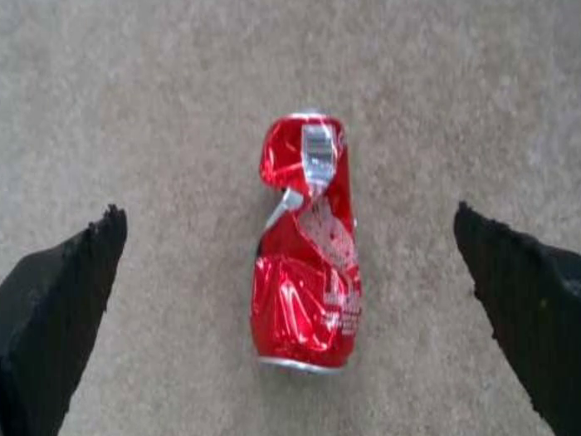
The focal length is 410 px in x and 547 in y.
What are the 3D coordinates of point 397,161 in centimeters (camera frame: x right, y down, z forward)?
(8.1, -3.2, 31.4)

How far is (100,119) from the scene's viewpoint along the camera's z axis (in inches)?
12.05

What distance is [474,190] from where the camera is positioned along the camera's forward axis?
1.018ft

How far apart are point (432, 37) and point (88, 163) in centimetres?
29.3

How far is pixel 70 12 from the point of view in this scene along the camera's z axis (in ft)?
1.11

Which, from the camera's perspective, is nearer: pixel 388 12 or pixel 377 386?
pixel 377 386

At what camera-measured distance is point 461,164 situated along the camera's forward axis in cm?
31.7

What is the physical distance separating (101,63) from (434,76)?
0.28 meters

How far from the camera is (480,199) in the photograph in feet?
1.01

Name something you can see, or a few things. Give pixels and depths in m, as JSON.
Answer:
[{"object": "can", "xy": [310, 257], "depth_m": 0.221}]

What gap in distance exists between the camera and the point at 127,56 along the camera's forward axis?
32.7cm

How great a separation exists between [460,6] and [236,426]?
32.7 cm

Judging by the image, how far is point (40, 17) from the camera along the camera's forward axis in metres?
0.33

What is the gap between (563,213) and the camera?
0.31 metres

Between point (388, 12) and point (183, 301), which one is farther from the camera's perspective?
point (388, 12)

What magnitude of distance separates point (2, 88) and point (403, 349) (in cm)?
33.7

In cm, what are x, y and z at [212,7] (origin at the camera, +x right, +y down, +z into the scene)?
(-6.9, -13.8, 35.2)

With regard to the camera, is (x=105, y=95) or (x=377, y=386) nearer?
(x=377, y=386)
